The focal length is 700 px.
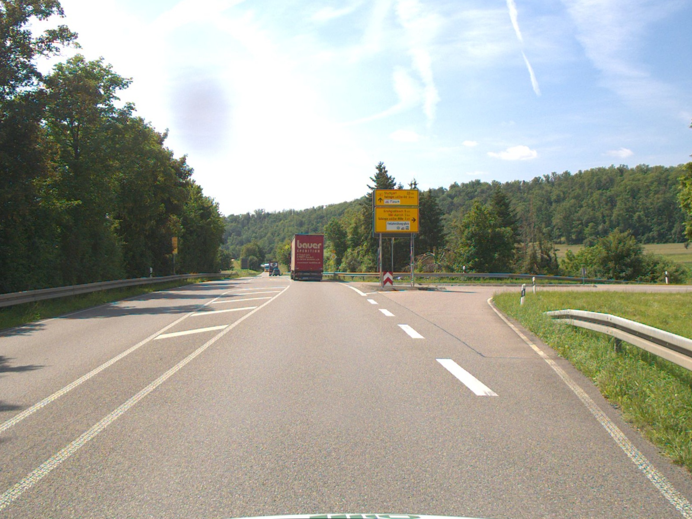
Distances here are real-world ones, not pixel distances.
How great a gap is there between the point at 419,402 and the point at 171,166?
47308 mm

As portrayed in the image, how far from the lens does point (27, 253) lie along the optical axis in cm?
2369

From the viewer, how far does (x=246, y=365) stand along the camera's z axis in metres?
10.0

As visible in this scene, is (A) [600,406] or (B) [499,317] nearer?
(A) [600,406]

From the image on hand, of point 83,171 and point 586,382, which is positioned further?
point 83,171

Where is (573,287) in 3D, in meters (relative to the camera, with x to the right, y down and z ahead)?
(16.24, 1.93, 50.34)

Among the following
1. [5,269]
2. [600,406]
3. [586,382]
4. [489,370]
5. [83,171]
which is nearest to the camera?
[600,406]

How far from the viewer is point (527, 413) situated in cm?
713

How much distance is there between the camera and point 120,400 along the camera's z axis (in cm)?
744

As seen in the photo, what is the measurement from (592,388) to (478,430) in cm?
293

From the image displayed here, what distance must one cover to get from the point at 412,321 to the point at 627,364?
28.4ft

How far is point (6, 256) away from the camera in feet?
75.3

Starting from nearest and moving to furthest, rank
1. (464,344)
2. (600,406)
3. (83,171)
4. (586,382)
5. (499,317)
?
(600,406) → (586,382) → (464,344) → (499,317) → (83,171)

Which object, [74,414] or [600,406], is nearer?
[74,414]

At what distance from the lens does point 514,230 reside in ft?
259

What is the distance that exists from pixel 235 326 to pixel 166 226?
42.7m

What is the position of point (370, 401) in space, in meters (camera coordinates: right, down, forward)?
(0.26, 1.47, 7.58)

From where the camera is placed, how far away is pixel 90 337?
14.1 metres

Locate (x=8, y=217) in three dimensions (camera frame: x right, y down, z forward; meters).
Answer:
(-12.16, -1.45, 24.86)

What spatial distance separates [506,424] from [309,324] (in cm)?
1019

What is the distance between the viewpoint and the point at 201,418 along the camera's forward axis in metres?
6.61

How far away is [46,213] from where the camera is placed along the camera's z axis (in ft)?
91.3

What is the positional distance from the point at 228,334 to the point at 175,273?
4381cm
